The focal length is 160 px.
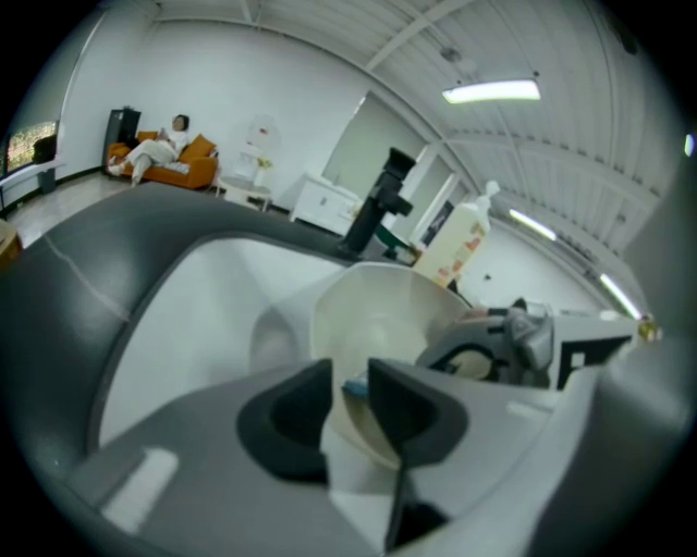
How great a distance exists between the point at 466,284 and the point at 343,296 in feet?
16.163

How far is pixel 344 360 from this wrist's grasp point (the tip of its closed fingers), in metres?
0.133

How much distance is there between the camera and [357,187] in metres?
2.684

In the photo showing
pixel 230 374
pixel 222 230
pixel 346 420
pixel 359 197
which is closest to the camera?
pixel 346 420

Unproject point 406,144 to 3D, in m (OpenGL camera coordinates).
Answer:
(1.024, 2.437, -2.422)

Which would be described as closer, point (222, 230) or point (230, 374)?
point (230, 374)

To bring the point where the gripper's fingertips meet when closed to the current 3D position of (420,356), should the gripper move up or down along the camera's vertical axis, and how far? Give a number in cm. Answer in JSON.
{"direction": "down", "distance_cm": 3.0}

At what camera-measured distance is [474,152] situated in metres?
2.250

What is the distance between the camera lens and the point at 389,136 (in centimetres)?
227.2

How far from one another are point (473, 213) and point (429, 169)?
3480 mm

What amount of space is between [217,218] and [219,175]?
109.29 inches

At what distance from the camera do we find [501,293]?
3245mm

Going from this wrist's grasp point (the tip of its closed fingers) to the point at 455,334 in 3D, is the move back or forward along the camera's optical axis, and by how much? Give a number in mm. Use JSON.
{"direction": "forward", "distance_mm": 25}

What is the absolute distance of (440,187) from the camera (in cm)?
309.1

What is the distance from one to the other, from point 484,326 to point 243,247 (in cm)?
28.5

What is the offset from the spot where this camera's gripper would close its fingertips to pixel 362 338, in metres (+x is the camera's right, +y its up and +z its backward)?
(0.011, -0.049, -0.153)

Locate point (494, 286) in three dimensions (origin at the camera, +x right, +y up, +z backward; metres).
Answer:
(3.689, -0.237, -3.402)

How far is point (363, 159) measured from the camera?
2.412 metres

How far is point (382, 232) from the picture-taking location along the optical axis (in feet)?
8.749

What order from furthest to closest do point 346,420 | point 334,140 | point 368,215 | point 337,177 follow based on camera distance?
point 337,177 → point 334,140 → point 368,215 → point 346,420

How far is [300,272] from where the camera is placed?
0.236 m

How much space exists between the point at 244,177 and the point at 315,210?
110.4 cm

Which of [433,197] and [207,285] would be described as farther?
[433,197]

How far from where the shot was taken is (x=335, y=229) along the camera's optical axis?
2561mm

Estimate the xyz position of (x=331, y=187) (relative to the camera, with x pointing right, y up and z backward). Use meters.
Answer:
(-0.268, 1.277, -2.152)

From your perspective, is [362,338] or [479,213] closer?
[362,338]

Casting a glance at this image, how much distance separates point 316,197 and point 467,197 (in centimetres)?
369.5
